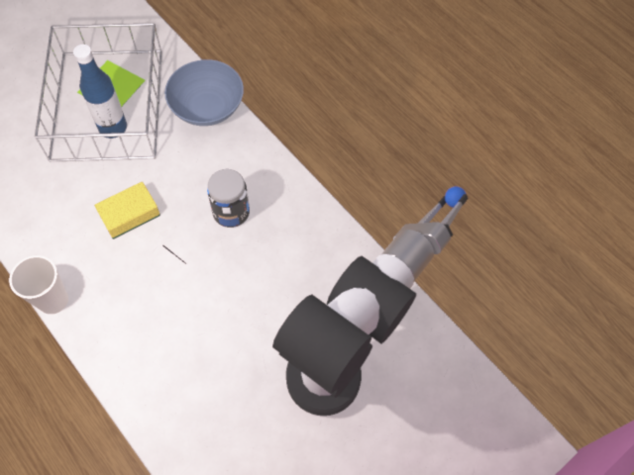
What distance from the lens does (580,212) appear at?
242.2cm

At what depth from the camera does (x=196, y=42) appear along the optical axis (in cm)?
271.6

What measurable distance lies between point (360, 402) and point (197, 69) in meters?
0.760

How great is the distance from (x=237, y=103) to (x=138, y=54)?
0.272 metres

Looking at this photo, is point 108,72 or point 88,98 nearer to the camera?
point 88,98

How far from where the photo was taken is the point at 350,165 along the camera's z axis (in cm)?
248.8

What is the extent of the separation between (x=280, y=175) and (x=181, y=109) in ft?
0.840

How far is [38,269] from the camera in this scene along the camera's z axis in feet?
4.201

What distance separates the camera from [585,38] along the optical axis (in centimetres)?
275.6

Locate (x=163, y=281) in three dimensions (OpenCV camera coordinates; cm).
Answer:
(-28.3, 8.2, 135.0)

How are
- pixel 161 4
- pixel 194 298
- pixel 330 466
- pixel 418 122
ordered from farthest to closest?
pixel 161 4
pixel 418 122
pixel 194 298
pixel 330 466

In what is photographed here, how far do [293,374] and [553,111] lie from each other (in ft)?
5.780

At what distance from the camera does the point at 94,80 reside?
1.342 meters

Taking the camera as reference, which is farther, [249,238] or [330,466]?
[249,238]

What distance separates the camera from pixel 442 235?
1226mm

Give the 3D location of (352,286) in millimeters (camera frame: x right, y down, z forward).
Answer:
(55, 76, 1134)

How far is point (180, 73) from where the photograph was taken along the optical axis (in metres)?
1.508
